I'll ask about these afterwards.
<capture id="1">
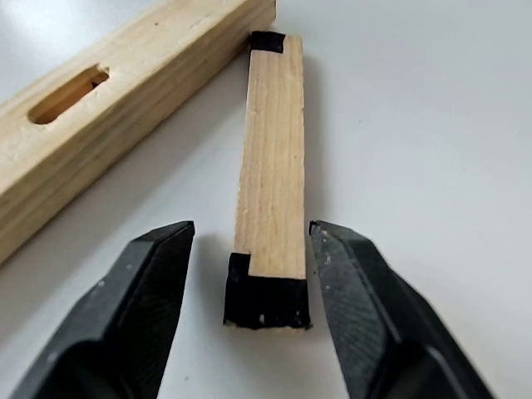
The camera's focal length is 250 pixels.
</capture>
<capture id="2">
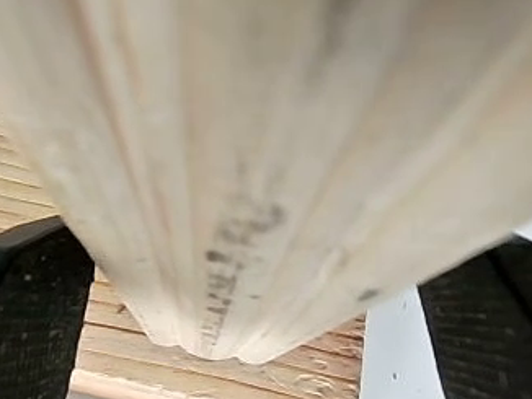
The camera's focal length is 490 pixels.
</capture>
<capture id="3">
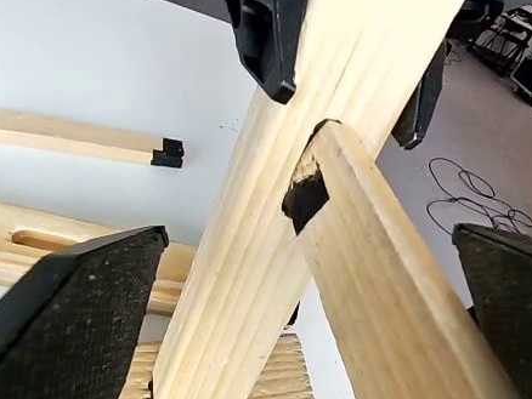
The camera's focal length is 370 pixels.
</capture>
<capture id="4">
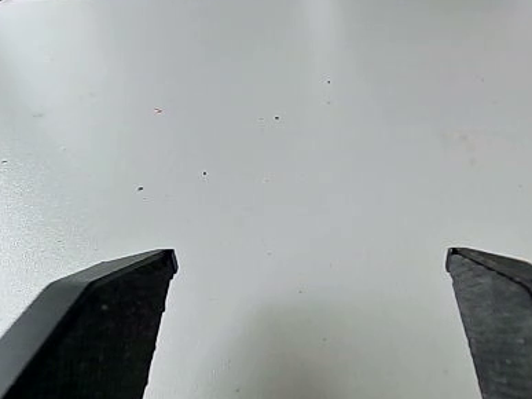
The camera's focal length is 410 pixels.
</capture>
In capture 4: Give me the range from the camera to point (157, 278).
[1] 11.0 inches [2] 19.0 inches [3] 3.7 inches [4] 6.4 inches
3
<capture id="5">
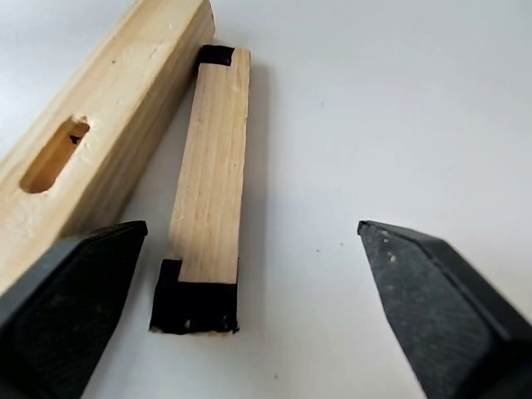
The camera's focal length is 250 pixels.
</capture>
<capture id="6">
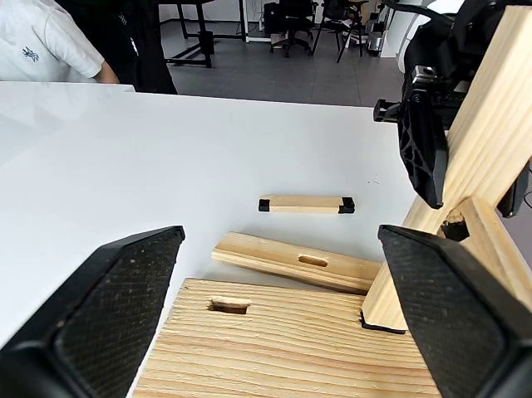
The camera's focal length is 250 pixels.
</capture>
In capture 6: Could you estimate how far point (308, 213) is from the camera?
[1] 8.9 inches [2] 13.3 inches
2
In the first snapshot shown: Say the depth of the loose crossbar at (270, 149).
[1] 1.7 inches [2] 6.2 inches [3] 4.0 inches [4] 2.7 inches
3
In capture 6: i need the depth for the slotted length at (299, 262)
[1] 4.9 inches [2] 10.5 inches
2
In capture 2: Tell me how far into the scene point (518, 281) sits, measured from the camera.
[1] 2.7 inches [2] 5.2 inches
1
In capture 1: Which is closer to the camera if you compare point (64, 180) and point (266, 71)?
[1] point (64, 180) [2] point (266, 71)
1
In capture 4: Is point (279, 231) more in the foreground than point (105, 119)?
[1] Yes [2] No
1
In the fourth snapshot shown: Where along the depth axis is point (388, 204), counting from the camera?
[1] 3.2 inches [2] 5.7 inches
2
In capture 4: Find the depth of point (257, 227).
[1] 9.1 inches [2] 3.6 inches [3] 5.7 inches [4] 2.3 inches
3
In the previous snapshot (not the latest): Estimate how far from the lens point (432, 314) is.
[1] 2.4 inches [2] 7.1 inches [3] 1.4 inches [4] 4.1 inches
1
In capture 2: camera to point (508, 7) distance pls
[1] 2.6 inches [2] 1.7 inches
2
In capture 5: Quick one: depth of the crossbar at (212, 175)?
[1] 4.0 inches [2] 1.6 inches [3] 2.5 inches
1
